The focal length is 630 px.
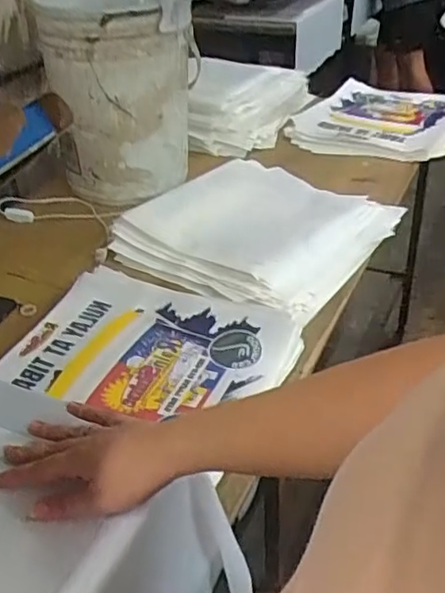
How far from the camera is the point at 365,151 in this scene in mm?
1471

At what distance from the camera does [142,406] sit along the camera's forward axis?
777mm

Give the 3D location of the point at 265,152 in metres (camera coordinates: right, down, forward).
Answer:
(0.101, -0.342, 1.507)

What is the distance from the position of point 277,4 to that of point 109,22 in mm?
954

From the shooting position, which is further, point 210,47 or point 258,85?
point 210,47

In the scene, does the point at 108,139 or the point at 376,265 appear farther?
the point at 376,265

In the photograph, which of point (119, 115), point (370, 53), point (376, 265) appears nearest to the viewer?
point (119, 115)

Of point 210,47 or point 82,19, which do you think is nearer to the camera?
point 82,19

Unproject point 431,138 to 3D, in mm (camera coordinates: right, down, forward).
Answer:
(492, -371, 1506)

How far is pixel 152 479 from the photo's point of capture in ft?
1.474

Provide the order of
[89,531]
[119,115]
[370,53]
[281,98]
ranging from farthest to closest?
[370,53], [281,98], [119,115], [89,531]

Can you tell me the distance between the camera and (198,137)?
1.407m

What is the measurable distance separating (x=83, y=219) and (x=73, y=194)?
0.113 meters

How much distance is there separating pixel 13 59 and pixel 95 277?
1.862 ft

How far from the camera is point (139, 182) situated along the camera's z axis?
1233 mm

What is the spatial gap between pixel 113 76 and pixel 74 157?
18.6cm

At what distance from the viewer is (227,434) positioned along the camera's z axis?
1.396 ft

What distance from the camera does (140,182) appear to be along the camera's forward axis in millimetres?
1240

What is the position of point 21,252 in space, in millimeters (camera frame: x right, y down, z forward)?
(-358, -78, 1103)

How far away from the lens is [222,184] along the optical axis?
3.803 ft

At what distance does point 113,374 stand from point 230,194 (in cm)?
46.6

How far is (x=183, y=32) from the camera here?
1.074 meters

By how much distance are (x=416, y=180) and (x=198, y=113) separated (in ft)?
1.777
